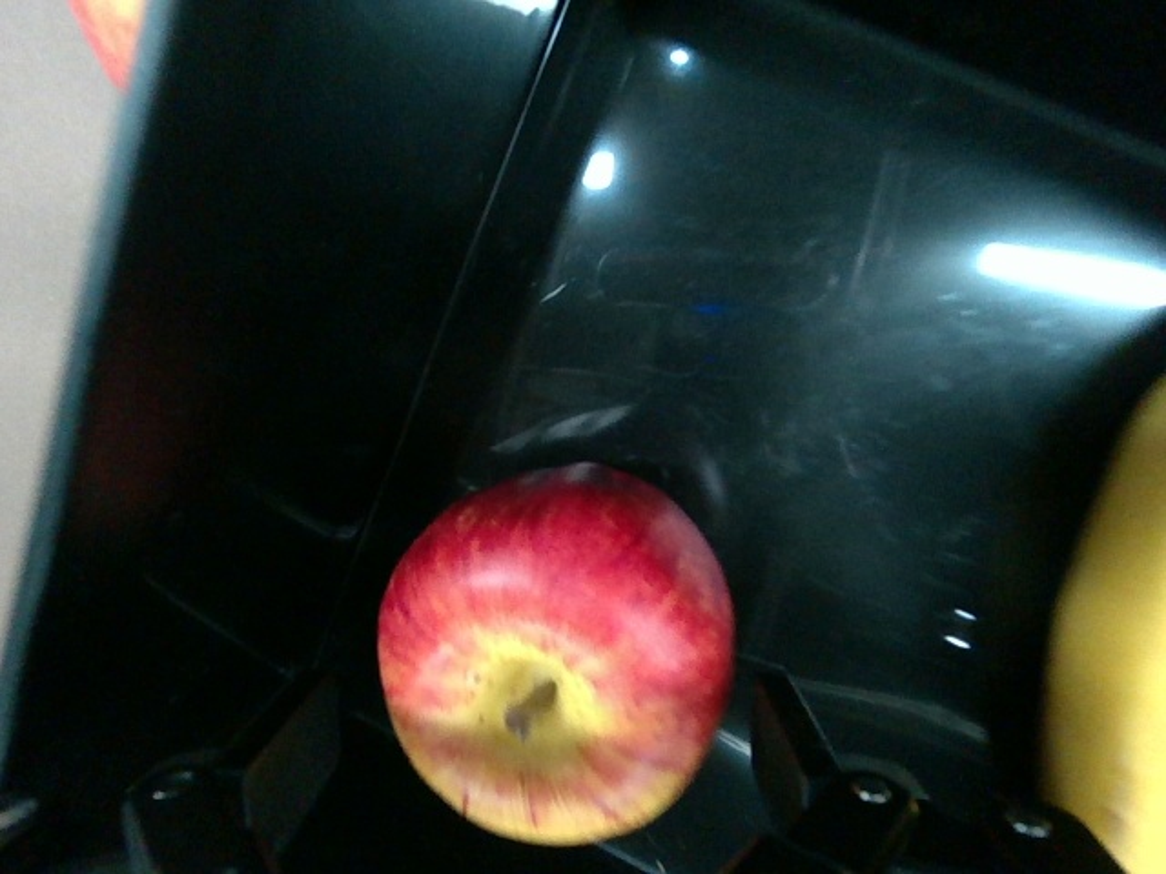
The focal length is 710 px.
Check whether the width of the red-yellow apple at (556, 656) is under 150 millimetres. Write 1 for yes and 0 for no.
1
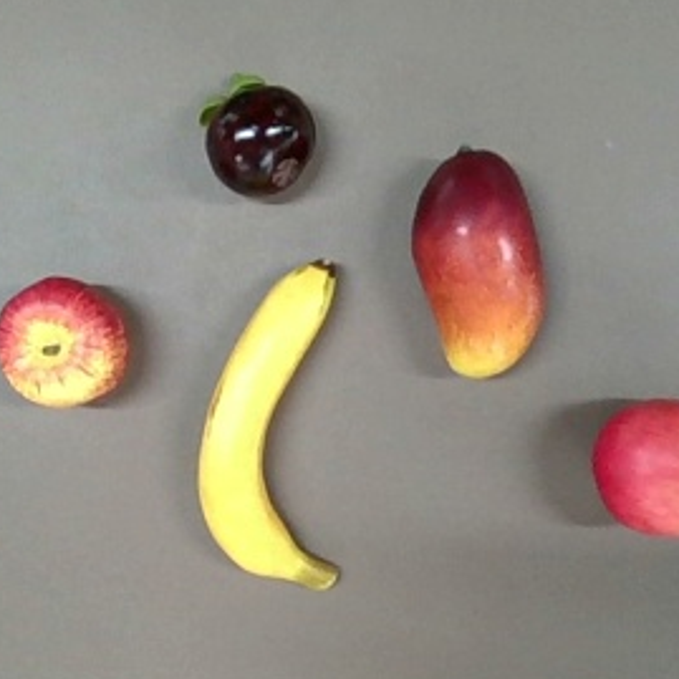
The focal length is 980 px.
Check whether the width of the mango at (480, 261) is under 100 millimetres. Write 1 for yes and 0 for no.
1
